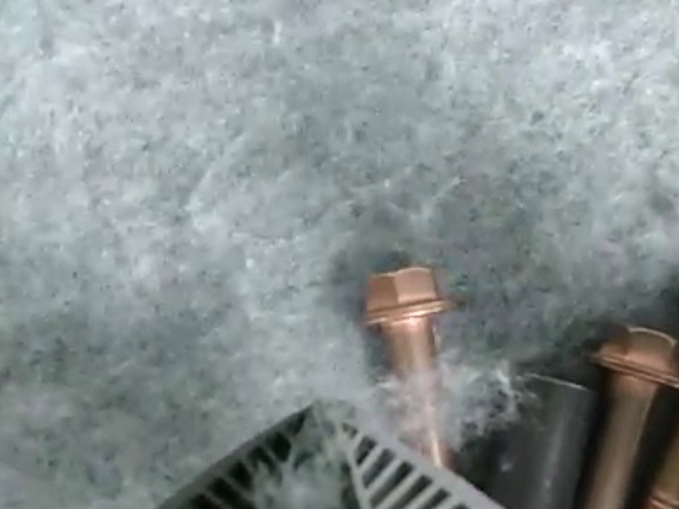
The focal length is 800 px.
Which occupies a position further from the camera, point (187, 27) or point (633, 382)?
point (187, 27)

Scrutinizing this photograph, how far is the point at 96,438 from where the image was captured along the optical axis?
161 millimetres

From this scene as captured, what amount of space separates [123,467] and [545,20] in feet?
0.414

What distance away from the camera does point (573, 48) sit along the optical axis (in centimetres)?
16.8

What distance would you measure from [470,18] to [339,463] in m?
0.101

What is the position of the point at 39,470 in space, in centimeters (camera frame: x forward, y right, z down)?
(16.1, -6.0, 4.4)

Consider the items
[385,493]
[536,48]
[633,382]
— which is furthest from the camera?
[536,48]

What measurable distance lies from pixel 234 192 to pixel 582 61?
77 millimetres

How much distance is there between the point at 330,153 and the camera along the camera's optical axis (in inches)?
6.62

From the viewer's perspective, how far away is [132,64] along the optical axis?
0.175 m

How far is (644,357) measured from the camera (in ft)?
0.478

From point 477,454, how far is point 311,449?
0.049 meters

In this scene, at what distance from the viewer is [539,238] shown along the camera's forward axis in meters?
0.162

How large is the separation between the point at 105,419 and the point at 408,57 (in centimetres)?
9.7

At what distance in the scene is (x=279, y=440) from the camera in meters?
0.122

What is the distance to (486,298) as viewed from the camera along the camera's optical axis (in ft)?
0.527

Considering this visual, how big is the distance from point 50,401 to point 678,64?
0.478 ft

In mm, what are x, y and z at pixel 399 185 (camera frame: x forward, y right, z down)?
(166, 12, -14)

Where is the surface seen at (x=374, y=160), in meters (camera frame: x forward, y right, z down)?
(0.167, 0.007, -0.019)

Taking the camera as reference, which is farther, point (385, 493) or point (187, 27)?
point (187, 27)

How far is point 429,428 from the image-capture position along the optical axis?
0.509ft

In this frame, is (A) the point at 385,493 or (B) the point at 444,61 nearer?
(A) the point at 385,493

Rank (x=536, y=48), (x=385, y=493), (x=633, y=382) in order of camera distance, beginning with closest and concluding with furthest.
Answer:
1. (x=385, y=493)
2. (x=633, y=382)
3. (x=536, y=48)
